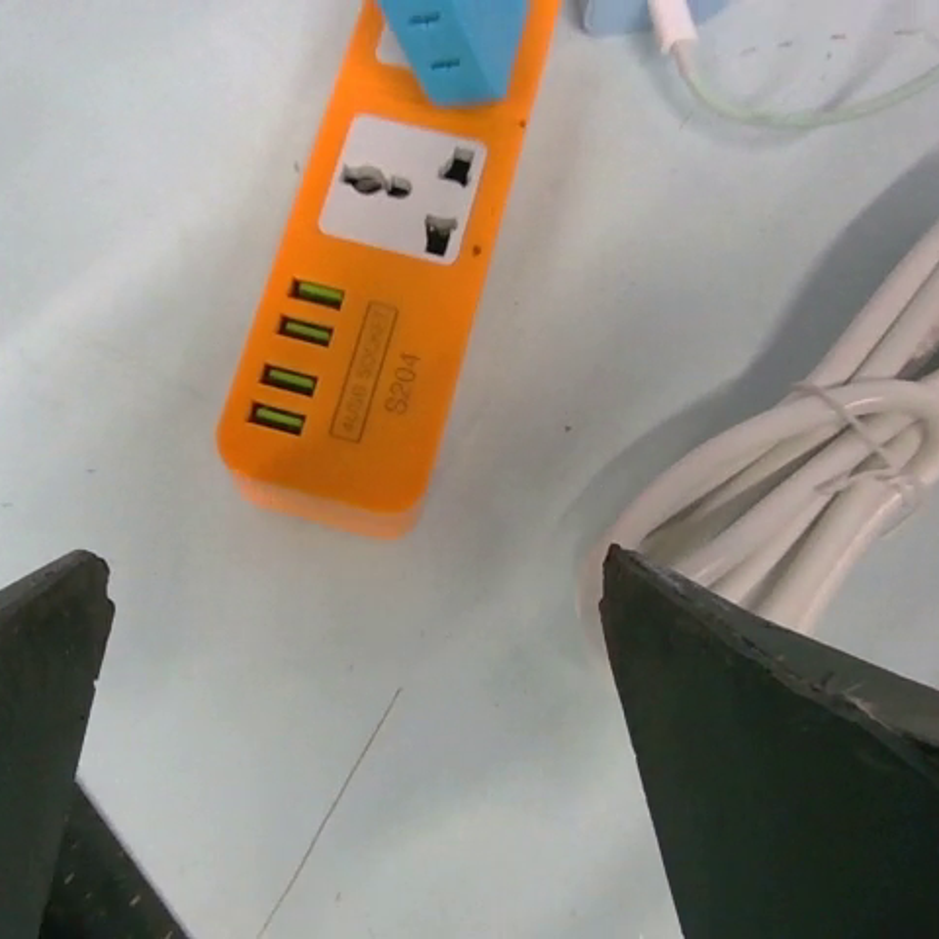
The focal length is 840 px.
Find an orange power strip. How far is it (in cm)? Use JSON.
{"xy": [341, 396], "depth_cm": 19.0}
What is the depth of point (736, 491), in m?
0.188
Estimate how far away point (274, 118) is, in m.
0.244
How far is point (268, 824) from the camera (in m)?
0.199
